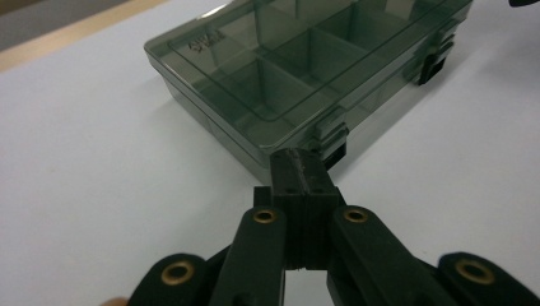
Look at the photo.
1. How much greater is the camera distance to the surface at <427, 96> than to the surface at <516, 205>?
5.6 centimeters
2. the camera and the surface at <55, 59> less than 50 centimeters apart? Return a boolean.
true
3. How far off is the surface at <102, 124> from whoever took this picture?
21.7 centimeters
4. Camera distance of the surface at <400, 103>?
20.8 centimeters
